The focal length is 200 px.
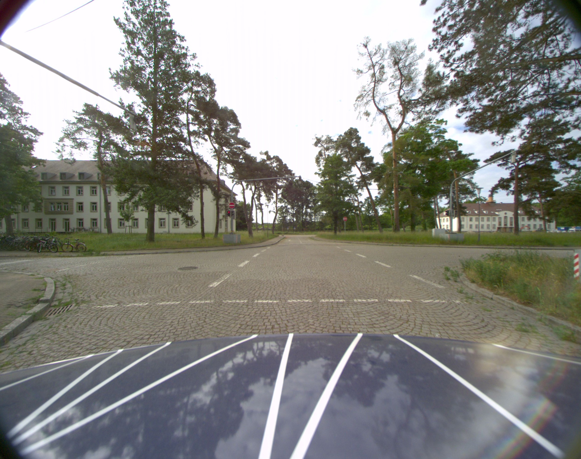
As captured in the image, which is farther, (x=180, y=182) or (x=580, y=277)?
(x=180, y=182)

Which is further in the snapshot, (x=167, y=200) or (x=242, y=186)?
(x=242, y=186)

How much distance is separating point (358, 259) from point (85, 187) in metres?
59.3

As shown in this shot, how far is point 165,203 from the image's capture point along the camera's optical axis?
48.6 ft

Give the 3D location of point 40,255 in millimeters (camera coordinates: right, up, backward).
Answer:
(-16579, -1575, -13485)

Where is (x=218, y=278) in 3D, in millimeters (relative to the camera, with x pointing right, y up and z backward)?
(-2559, -1622, -7121)

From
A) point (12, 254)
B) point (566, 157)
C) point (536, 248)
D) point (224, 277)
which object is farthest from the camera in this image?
point (566, 157)

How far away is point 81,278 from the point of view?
7.71m

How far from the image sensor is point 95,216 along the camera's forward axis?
44.0 m

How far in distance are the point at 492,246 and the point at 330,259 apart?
1788 centimetres

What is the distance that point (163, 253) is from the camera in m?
14.3

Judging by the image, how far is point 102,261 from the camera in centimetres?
1119

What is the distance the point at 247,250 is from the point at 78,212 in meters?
51.0

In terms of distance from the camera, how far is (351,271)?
27.0ft

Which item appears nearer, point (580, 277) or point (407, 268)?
point (580, 277)

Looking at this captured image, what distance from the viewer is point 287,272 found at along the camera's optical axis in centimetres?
794

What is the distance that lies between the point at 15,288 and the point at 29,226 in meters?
62.4

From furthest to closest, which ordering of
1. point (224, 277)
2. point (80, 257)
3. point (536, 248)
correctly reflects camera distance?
point (536, 248) > point (80, 257) > point (224, 277)

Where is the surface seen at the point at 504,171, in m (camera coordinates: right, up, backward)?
(29.77, 8.45, -28.47)

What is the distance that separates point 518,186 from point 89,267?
144 feet

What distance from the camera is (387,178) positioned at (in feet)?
82.8

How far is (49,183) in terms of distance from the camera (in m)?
43.7

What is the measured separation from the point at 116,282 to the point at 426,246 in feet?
76.9
